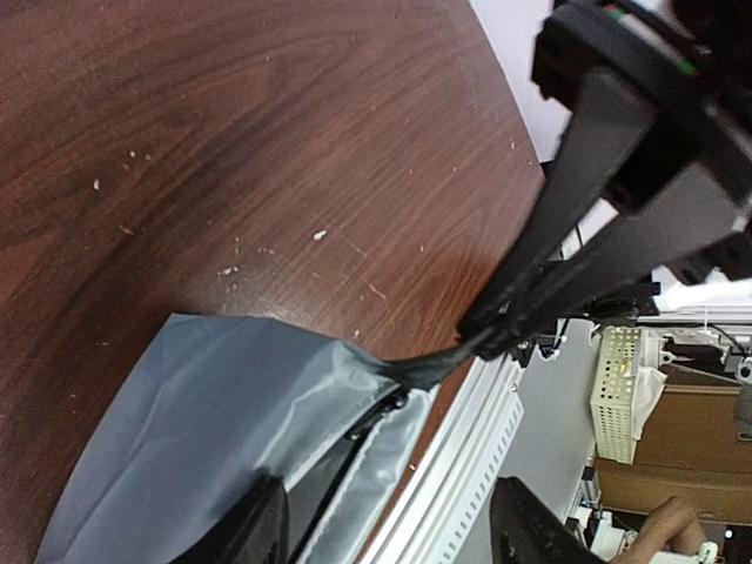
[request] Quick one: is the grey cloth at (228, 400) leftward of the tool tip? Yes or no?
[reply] yes
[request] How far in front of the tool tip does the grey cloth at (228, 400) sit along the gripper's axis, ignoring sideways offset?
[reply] 0.8 in
